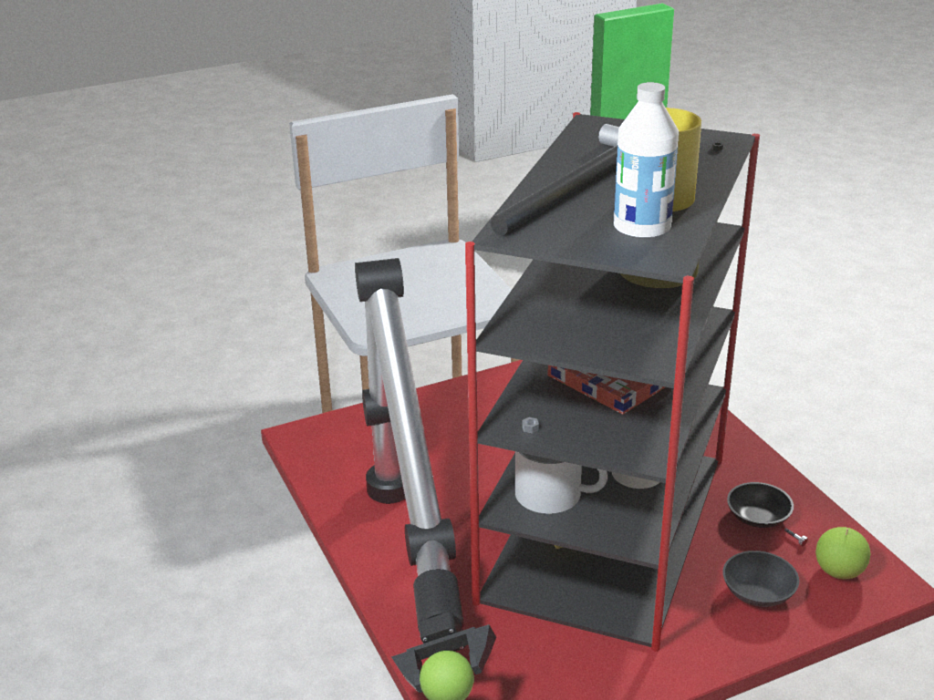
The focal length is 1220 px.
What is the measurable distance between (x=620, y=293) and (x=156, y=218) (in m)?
3.131

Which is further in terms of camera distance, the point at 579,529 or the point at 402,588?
the point at 402,588

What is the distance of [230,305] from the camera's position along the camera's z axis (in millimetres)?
3841

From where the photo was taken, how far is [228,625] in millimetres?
2652

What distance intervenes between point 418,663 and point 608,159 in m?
0.668

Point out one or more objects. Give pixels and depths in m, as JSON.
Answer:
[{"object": "nut", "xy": [530, 425], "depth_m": 1.550}]

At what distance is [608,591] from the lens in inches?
66.90

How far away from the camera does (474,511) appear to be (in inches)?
63.08

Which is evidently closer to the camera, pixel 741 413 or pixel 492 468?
pixel 492 468

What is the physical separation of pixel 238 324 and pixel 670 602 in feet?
7.613

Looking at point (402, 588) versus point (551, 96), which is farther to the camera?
point (551, 96)

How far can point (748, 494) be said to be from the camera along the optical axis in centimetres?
186.7

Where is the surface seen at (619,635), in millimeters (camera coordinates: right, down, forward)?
(204, 381, 1629)

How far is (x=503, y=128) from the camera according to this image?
186.56 inches

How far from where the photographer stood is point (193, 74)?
5694 millimetres

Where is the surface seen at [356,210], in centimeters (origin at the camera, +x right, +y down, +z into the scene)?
(-40.1, -50.6, 441.7)

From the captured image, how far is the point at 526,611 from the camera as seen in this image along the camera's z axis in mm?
1670

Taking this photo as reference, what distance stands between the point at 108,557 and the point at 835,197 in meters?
2.884
